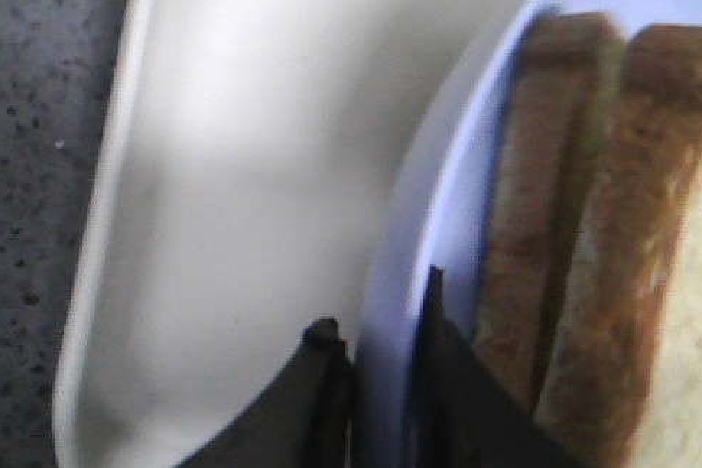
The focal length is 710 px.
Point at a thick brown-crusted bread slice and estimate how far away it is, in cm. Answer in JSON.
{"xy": [564, 93], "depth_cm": 14.5}
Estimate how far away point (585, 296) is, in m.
0.134
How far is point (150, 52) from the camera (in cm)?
13.9
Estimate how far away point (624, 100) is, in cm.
13.7
